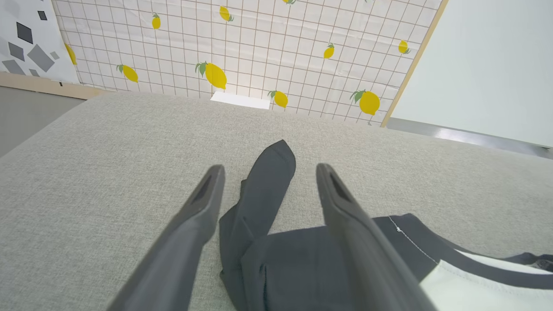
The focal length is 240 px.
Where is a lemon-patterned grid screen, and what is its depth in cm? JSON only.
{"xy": [243, 40], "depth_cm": 75.4}
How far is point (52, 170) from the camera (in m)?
0.243
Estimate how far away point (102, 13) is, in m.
0.743
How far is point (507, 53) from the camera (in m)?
0.822
